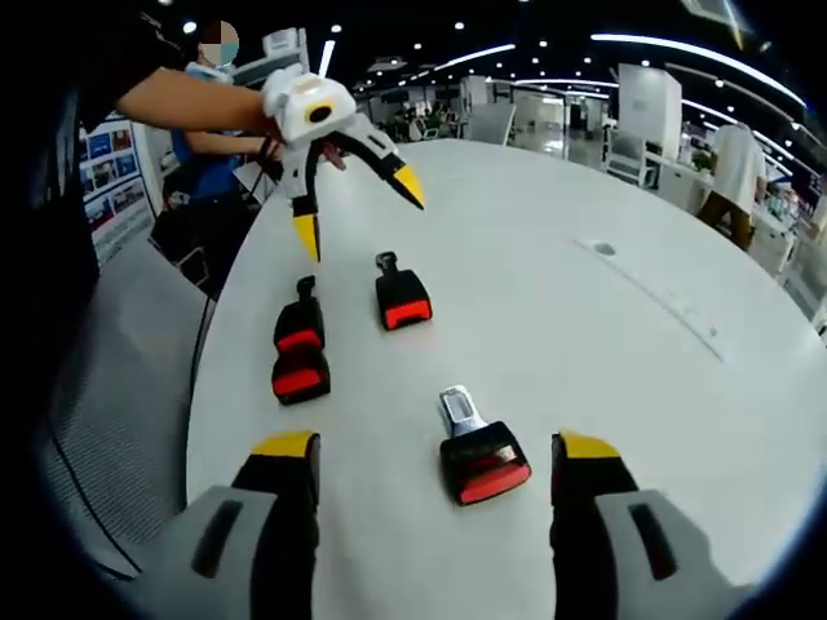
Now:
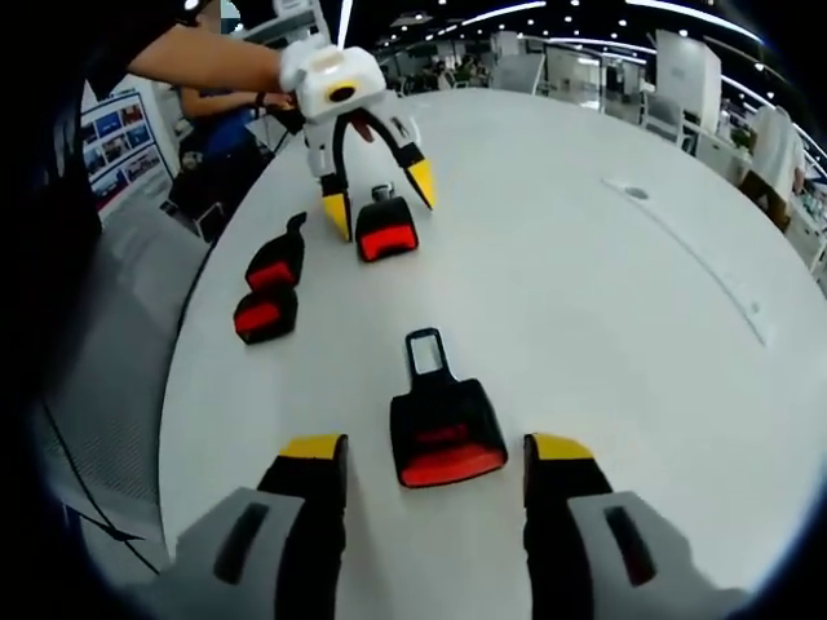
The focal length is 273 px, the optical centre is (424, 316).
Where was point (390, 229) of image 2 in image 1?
[408, 302]
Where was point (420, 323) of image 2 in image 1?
[444, 383]
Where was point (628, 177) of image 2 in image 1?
[597, 233]
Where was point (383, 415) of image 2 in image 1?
[427, 457]
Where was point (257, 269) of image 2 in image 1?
[285, 334]
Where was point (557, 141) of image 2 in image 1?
[533, 200]
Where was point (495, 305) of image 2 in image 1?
[501, 364]
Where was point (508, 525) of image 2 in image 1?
[536, 522]
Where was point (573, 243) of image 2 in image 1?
[555, 305]
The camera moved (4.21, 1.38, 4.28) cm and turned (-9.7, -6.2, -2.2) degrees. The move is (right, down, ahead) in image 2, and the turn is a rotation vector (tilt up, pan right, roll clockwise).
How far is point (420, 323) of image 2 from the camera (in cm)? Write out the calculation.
Match in image 1: (444, 383)
Lens distortion: small
With the camera's turn undone = (444, 383) rotated by (9.7, 6.2, 2.2) degrees = (471, 337)
Shift in x = 471 - 420 = 51 px
Pixels from centre = 471 - 424 = 47 px
Depth = (focal length * move right - pixels from centre * move ahead) / shift = (273 * 4.21 - 47 * 4.28) / 51 = (1149.33 - 201.16) / 51 = 948.17 / 51 = 18.6 cm
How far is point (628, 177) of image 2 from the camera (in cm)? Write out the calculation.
Match in image 1: (597, 233)
Lens distortion: too large to triangulate
Depth: about 28.5 cm
